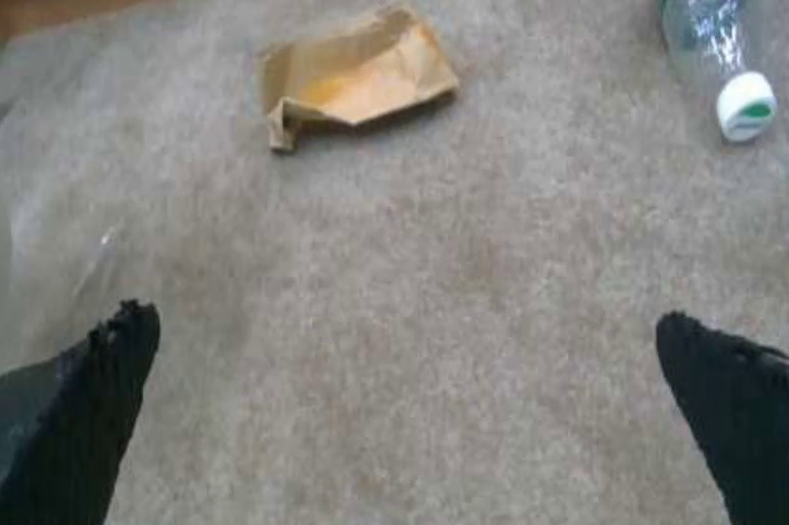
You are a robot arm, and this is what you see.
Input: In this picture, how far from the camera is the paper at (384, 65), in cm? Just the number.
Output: 52.4
